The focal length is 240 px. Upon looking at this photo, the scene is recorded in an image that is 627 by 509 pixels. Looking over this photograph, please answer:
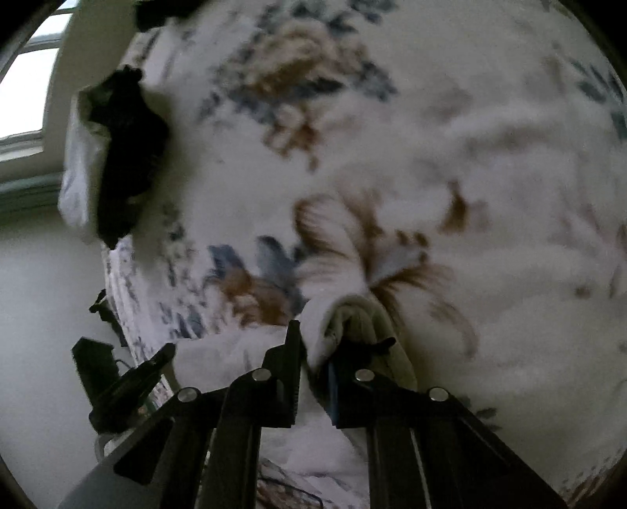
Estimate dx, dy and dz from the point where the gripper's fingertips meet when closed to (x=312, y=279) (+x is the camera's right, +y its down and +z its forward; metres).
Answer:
(-0.003, -0.026, 0.047)

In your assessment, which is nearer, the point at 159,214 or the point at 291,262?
the point at 291,262

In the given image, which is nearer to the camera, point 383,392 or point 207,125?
point 383,392

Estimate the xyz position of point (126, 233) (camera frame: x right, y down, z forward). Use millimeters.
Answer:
(-404, -70, 406)

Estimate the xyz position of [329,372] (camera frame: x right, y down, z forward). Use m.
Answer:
(0.006, 0.040, 0.085)

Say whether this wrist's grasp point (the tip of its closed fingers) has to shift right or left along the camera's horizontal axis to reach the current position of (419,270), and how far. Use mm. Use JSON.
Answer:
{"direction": "right", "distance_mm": 60}

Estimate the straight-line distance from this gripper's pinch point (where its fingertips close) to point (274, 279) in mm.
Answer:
79

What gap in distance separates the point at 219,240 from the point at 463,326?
225 mm

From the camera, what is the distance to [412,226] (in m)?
0.13

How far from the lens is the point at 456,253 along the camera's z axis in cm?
11.9

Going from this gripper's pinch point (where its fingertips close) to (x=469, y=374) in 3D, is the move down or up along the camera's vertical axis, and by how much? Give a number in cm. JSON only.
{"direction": "down", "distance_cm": 3.1}

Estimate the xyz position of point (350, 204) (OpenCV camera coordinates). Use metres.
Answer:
(0.023, -0.039, 0.153)

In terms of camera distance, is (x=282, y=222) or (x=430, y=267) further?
(x=282, y=222)

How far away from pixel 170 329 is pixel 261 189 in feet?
1.00

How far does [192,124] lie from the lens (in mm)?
251

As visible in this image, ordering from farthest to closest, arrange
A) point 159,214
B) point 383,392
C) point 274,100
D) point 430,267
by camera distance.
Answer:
point 159,214
point 274,100
point 430,267
point 383,392

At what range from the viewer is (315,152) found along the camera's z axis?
16.2 cm

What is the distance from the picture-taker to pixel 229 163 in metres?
0.21

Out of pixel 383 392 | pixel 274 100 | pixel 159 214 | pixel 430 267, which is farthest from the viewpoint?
pixel 159 214

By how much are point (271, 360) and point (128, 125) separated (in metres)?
0.38

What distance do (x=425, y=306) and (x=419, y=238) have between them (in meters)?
0.04

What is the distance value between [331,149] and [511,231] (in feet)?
0.41

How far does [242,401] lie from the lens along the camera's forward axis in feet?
0.20

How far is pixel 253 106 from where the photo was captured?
0.19 m

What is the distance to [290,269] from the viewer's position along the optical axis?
18.6 centimetres

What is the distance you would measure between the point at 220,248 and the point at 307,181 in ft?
0.39

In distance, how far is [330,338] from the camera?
3.78 inches
